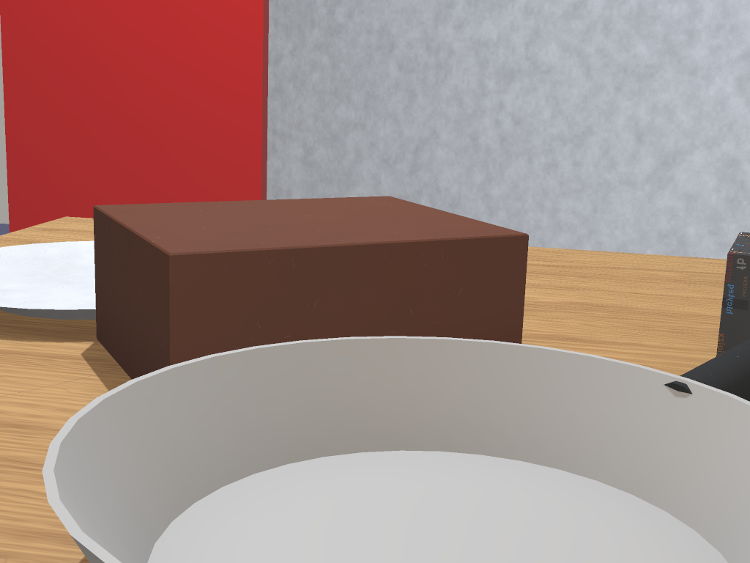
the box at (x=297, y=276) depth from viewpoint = 45.3 centimetres
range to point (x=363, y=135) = 426.0 centimetres
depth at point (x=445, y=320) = 49.4 centimetres
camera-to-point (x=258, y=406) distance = 39.3 centimetres
